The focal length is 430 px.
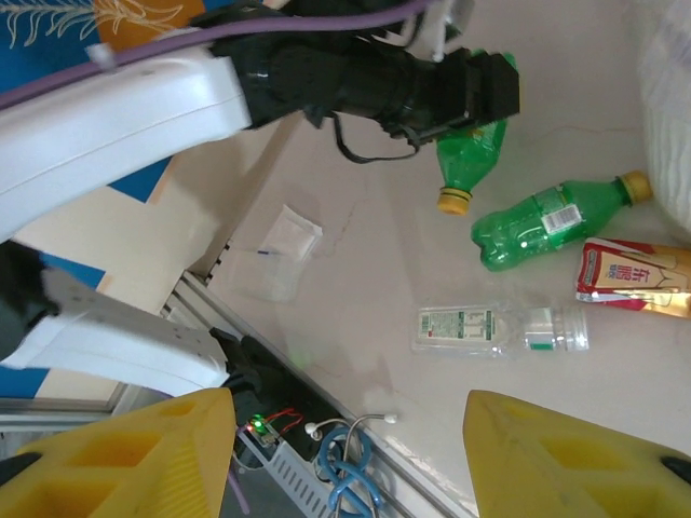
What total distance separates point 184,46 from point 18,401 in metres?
0.66

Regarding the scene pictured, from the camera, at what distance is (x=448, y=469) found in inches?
16.78

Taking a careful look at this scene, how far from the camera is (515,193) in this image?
48.1 cm

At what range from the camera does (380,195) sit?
0.58 metres

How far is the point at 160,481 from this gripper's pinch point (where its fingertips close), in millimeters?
44

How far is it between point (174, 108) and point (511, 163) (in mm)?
387

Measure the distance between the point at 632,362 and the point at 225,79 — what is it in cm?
40.2

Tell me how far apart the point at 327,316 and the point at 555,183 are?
316 mm

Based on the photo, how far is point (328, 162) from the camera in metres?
0.66

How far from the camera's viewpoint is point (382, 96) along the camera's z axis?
0.32 m

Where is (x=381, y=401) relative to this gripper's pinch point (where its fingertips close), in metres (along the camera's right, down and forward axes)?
(0.043, 0.131, 0.393)

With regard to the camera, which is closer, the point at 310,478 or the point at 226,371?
the point at 226,371

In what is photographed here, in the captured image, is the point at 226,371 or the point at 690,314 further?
the point at 226,371

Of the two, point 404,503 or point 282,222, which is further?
point 282,222

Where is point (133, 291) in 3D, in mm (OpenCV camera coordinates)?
(-351, 55, 706)

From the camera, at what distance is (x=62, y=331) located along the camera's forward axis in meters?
0.30

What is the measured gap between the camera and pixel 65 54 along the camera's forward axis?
51.5cm

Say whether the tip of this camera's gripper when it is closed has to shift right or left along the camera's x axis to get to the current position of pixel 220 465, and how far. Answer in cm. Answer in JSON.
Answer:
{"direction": "left", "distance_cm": 2.7}

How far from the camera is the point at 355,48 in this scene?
30.0 cm

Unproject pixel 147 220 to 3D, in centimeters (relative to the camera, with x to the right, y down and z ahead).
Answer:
(-31.3, -6.1, 67.3)

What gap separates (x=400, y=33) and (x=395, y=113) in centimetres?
6.0

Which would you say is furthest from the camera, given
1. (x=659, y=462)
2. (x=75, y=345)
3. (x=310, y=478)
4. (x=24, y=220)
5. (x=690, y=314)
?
(x=310, y=478)

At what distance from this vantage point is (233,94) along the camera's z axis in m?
0.26

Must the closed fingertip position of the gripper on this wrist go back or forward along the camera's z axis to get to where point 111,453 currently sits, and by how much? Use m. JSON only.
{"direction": "back", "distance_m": 0.022}

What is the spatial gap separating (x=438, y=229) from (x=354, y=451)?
0.913 ft

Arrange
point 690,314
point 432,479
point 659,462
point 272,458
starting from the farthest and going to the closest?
1. point 272,458
2. point 432,479
3. point 690,314
4. point 659,462

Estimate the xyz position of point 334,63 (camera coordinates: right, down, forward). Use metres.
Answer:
(-0.006, -0.129, 0.278)
